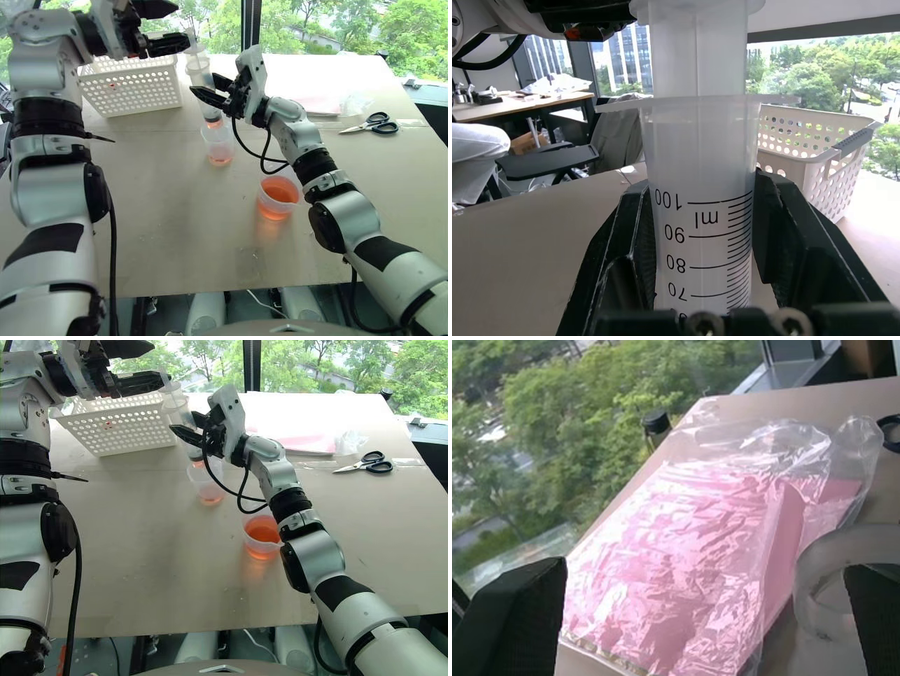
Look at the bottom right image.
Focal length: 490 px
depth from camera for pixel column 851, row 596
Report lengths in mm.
104
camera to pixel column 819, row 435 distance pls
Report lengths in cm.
56.2
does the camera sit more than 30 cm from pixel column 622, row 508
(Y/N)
Y
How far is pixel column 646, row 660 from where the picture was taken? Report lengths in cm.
40.0
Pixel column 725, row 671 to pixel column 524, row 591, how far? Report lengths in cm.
31.5
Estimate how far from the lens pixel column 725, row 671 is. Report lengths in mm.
366
